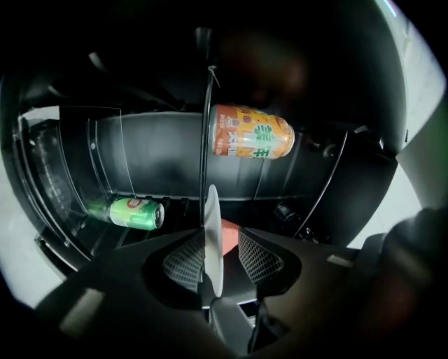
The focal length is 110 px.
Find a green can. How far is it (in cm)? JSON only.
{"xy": [136, 214], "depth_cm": 16.6}
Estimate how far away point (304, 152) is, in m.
0.313
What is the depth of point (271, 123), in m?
0.109
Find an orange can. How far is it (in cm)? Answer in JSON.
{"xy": [252, 132], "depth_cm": 10.6}
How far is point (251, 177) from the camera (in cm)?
36.4
